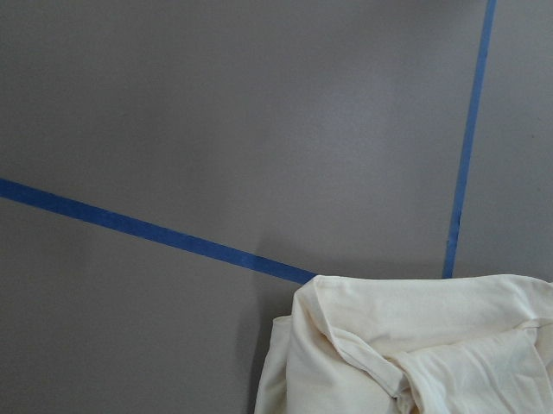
Operator: Please determine whether the point at [483, 201] is closer to the camera than the point at [20, 183]. Reply YES or NO.
Robot: NO
Operator: which is deeper the point at [450, 237] or the point at [130, 257]
Answer in a sentence.
Robot: The farther one is the point at [450, 237].
Operator: What's the distance to the point at [436, 284] from the camera position? Tell me briefly.
Robot: 11.4 in from the camera.
Operator: I want to know how far the point at [233, 223] is from the camera. Tell me briefly.
Robot: Roughly 10.4 in.
